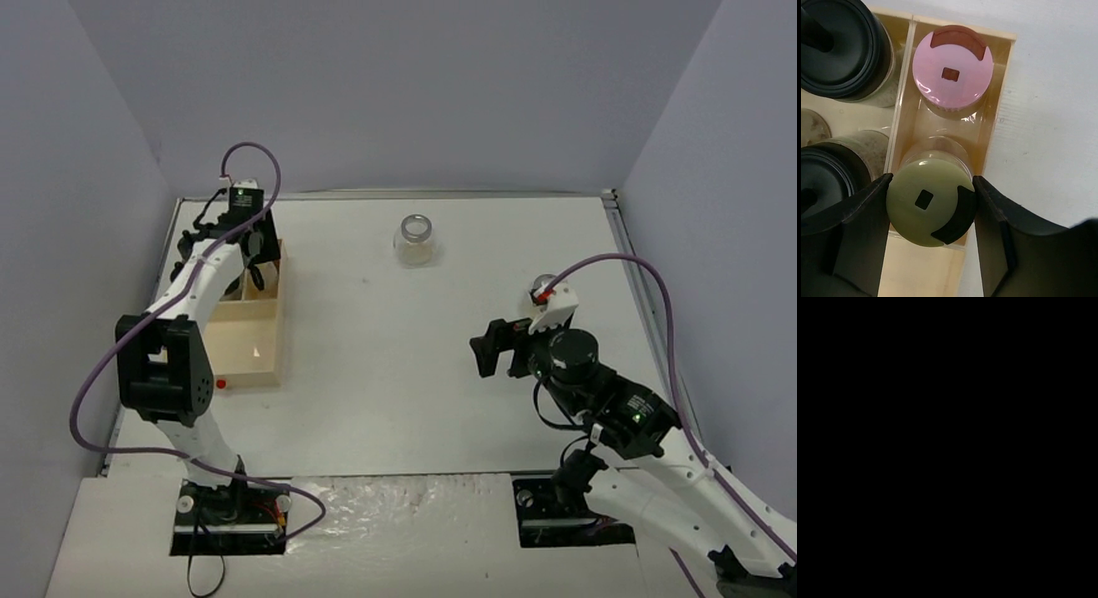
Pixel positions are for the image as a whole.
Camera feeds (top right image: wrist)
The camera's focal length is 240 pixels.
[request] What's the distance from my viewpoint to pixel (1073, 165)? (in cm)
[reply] 25.5
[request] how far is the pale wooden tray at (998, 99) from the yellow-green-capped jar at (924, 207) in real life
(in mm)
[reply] 102
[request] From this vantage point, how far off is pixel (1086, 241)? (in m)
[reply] 0.034
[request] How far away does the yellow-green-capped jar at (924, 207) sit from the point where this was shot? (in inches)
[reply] 4.7
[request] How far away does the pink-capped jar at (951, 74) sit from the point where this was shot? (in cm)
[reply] 13.9
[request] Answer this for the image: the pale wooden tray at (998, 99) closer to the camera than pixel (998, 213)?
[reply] No
